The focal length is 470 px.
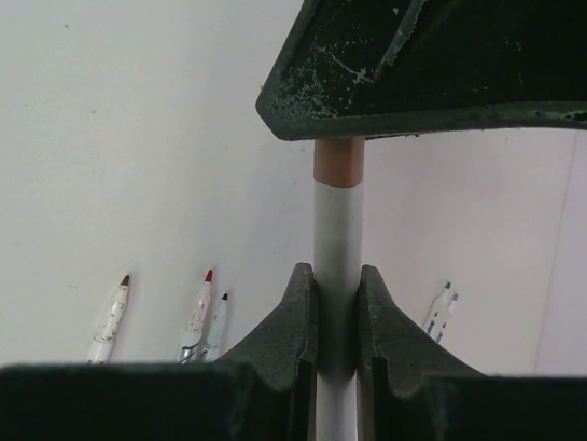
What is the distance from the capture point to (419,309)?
0.411 m

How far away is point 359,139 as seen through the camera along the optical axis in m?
0.112

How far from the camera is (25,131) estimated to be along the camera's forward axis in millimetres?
215

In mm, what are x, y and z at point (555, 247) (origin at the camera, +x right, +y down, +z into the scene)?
(343, 35, 573)

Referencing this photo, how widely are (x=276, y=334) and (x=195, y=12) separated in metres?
0.211

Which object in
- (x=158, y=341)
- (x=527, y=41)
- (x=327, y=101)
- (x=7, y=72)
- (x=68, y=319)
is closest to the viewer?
(x=527, y=41)

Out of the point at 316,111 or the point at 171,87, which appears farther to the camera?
the point at 171,87

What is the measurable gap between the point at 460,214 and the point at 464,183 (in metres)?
0.029

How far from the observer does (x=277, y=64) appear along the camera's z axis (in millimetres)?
107

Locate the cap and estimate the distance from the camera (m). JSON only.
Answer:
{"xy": [337, 163], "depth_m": 0.112}

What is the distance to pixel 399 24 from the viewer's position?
83 mm

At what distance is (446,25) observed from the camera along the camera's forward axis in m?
0.077

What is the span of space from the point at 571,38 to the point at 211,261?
0.784ft

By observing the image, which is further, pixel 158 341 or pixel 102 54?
pixel 158 341

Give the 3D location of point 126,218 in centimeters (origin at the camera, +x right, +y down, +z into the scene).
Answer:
(-8.4, -0.1, 24.7)

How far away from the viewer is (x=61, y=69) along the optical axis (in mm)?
219

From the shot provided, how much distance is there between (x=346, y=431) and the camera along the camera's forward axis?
135 millimetres

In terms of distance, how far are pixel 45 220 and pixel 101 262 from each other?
0.032m
